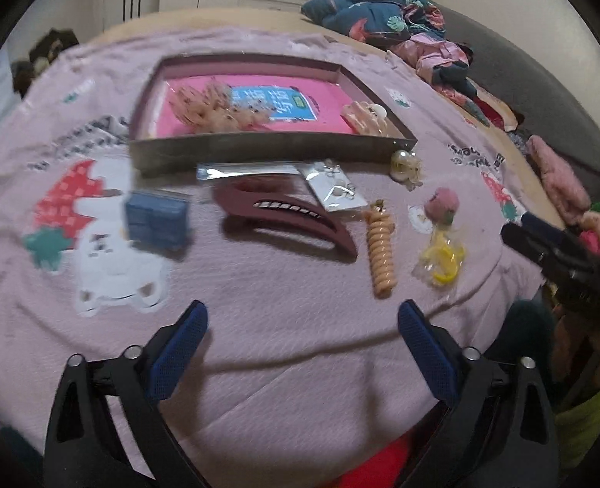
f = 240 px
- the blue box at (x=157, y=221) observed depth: 12.3 cm
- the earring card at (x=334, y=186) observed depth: 19.8 cm
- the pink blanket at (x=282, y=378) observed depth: 12.2 cm
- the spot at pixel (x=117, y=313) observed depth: 10.9 cm
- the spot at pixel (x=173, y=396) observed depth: 9.9 cm
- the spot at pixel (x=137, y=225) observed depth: 12.2 cm
